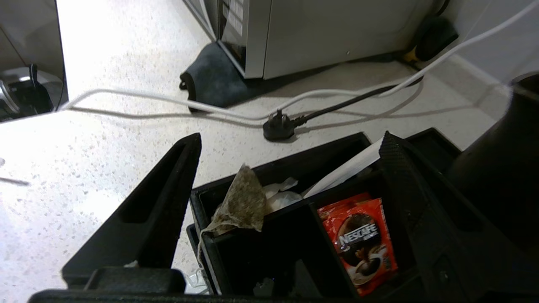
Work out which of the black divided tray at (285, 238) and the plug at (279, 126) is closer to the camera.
the black divided tray
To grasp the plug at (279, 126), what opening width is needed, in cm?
3.9 centimetres
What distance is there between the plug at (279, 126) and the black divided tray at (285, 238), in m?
0.160 metres
